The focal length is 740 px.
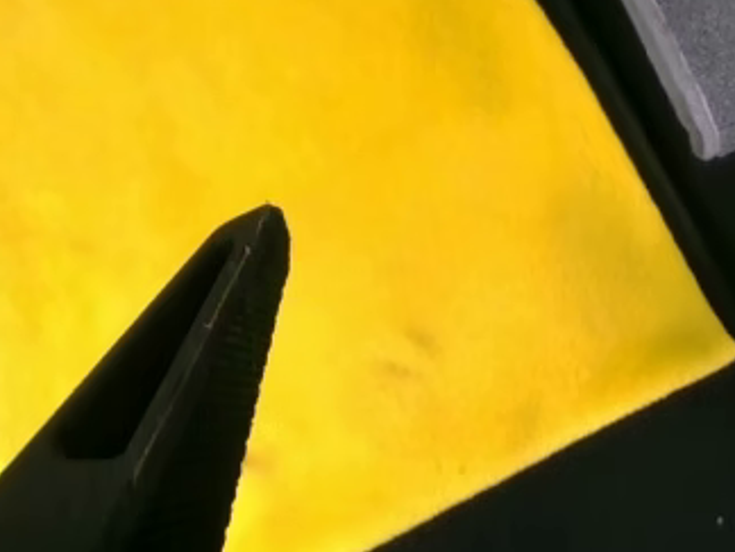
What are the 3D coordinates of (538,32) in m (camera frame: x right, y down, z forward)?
(0.055, -0.078, 0.232)

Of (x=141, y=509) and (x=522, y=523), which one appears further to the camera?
(x=522, y=523)

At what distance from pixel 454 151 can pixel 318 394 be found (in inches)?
3.89

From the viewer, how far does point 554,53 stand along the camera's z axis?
9.13 inches

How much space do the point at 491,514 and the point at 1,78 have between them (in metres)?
0.230

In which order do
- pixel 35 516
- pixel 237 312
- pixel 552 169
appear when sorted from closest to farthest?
pixel 35 516 < pixel 237 312 < pixel 552 169

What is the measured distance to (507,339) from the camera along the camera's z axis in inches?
9.79

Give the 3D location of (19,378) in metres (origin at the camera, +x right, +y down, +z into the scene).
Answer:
(-0.129, 0.039, 0.298)

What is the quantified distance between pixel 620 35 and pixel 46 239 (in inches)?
8.35

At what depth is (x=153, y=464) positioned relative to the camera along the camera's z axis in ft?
0.271

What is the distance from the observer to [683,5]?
0.209 meters

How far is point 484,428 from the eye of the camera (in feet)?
0.837

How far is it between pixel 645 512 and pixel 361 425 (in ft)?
0.349

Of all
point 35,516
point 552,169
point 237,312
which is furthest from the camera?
point 552,169

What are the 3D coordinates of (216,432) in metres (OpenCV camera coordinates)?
(-0.019, 0.021, 0.101)

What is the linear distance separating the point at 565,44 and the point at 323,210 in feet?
0.320

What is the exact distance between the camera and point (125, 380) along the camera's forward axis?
3.71 inches

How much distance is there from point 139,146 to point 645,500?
0.710 feet

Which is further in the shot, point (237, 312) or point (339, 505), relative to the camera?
point (339, 505)

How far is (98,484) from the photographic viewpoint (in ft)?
0.260

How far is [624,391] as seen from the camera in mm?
241

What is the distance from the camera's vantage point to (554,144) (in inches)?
9.30
